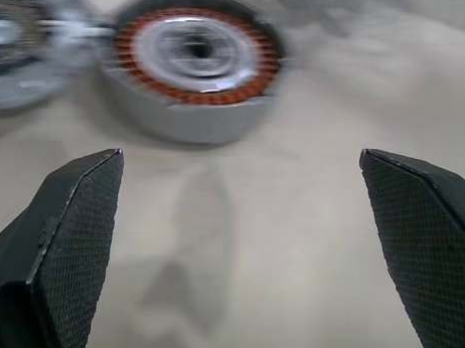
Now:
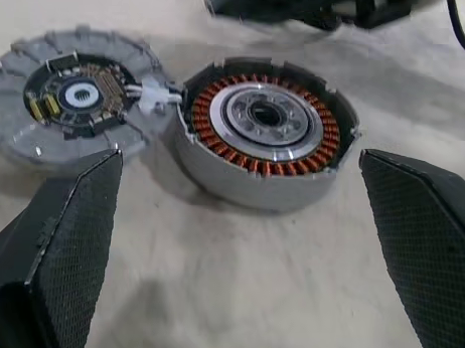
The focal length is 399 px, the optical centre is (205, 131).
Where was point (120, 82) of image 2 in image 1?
[32, 17]
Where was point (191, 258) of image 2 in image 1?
[123, 197]
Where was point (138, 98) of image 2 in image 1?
[54, 32]
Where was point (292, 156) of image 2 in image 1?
[223, 86]
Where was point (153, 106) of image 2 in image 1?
[73, 40]
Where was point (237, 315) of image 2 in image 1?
[171, 247]
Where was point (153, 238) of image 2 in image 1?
hidden
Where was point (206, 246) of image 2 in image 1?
[138, 184]
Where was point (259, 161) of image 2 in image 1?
[189, 94]
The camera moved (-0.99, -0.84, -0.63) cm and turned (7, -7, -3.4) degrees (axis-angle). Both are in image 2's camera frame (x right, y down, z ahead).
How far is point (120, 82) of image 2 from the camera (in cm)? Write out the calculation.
In image 1: (32, 17)
Lens distortion: small
Corrected for the turn = (32, 17) rotated by (-7, 7, 3.4) degrees = (96, 64)
Shift in x = 96 - 120 = -24 px
Pixels from centre = 96 - 205 = -109 px
Depth = (focal length * move right - pixels from centre * move ahead) / shift = (399 * (-0.99) - (-109) * (-0.63)) / (-24) = (-395.01 - 68.67) / (-24) = -463.68 / (-24) = 19.3 cm
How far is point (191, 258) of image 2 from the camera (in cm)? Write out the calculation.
In image 1: (123, 197)
Lens distortion: small
Corrected for the turn = (123, 197) rotated by (-7, 7, 3.4) degrees = (166, 243)
Shift in x = 166 - 191 = -25 px
Pixels from centre = 166 - 205 = -39 px
Depth = (focal length * move right - pixels from centre * move ahead) / shift = (399 * (-0.99) - (-39) * (-0.63)) / (-25) = (-395.01 - 24.57) / (-25) = -419.58 / (-25) = 16.8 cm
